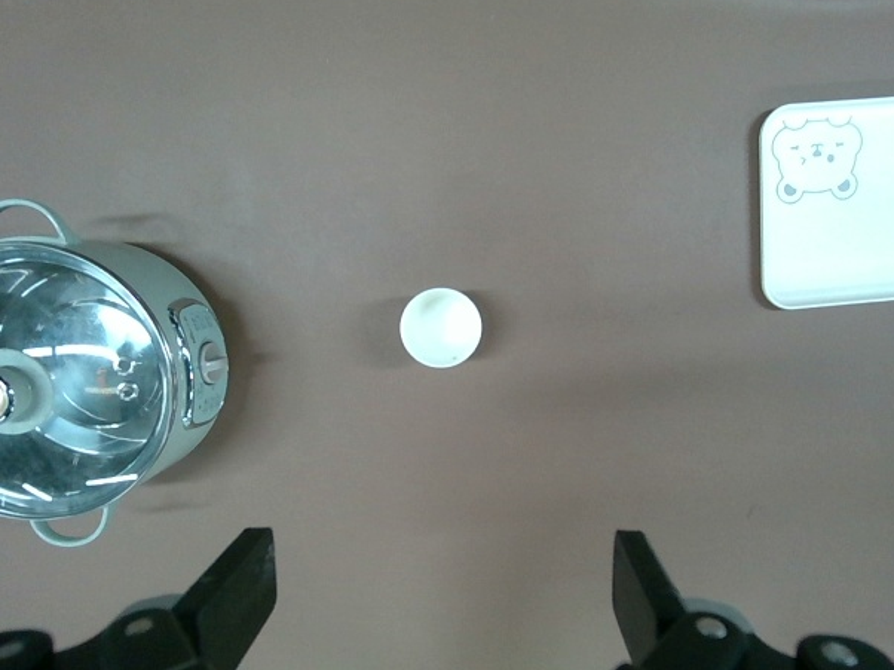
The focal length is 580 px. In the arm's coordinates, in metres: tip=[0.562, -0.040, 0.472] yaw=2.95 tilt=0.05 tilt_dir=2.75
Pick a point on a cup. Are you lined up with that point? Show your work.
Cup: at (441, 327)
Spot straight below the gripper: (448, 368)
Offset right in the picture ≈ -0.006 m
Offset up in the picture ≈ 0.038 m
Picture right, in the arm's axes = (cos(yaw), sin(yaw)) = (cos(2.95), sin(2.95)) = (-0.982, 0.190)
Picture up, in the arm's axes = (-sin(yaw), cos(yaw)) = (-0.190, -0.982)
Move = offset right * picture right + offset up * picture up = -0.006 * (-0.982, 0.190) + 0.038 * (-0.190, -0.982) = (-0.001, -0.038) m
Goal = tip + move = (0.562, -0.040) + (-0.001, -0.038) = (0.561, -0.078) m
Length of the move = sqrt((-0.001)^2 + (-0.038)^2) = 0.038 m
Lined up (within 0.02 m)? 0.038 >= 0.02, so no
